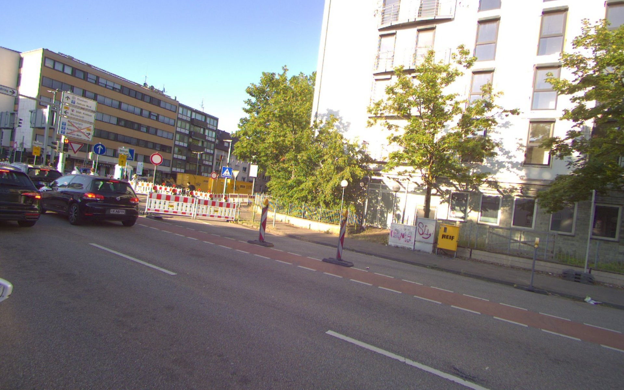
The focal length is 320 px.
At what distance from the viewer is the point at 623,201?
1490 cm

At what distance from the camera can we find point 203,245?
9.01 m

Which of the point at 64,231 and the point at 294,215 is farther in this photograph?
the point at 294,215

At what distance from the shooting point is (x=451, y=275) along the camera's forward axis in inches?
391

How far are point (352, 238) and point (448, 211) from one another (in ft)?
21.8

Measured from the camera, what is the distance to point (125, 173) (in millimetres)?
24315

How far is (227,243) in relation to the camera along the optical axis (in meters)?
9.84

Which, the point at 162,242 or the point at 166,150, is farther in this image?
the point at 166,150

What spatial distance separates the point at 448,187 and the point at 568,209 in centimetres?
564

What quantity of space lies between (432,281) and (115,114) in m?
65.1

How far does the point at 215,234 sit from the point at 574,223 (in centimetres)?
1686

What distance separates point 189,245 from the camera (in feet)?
28.3

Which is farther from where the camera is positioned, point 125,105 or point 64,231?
point 125,105

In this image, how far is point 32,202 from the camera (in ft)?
24.2

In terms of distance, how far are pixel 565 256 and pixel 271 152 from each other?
16922 mm

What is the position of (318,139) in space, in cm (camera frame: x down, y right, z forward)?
(-385, 32, 1992)

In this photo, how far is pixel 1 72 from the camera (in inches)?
1953

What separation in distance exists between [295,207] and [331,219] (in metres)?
2.21

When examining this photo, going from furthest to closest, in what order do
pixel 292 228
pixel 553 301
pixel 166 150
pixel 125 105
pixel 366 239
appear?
pixel 166 150
pixel 125 105
pixel 292 228
pixel 366 239
pixel 553 301

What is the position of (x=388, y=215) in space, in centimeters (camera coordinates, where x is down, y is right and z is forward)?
(73, 470, 2014)

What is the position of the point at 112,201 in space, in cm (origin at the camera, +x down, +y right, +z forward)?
(-8, -598, 955)

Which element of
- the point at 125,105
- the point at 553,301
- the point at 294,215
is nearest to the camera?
the point at 553,301

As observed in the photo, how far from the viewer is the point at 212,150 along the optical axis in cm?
7852
